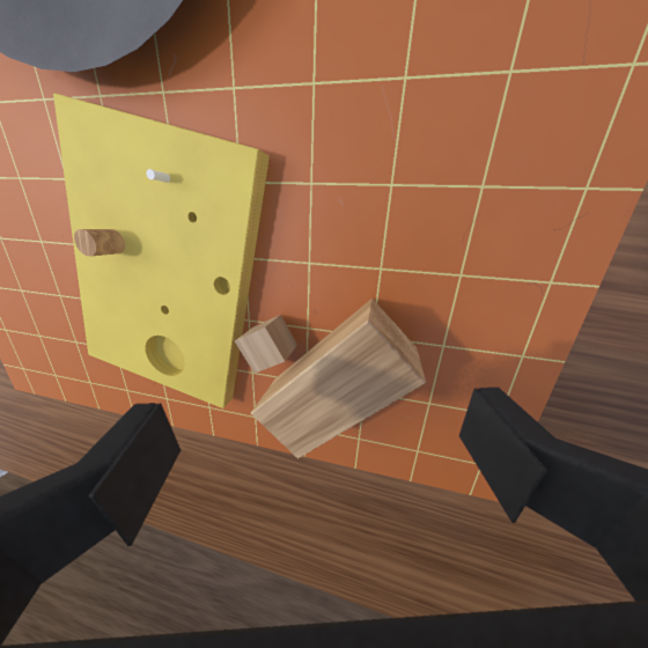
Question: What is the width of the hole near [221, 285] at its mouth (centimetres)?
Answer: 1.1

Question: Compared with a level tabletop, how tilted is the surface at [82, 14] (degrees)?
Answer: 16

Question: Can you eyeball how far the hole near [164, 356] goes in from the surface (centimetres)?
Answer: 1.0

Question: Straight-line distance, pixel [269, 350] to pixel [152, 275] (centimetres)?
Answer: 9.2

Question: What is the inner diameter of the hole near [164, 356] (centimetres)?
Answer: 3.3

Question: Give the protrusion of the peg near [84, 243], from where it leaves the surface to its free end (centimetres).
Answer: 1.7

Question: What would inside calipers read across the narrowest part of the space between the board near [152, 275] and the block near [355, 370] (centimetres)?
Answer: 3.1

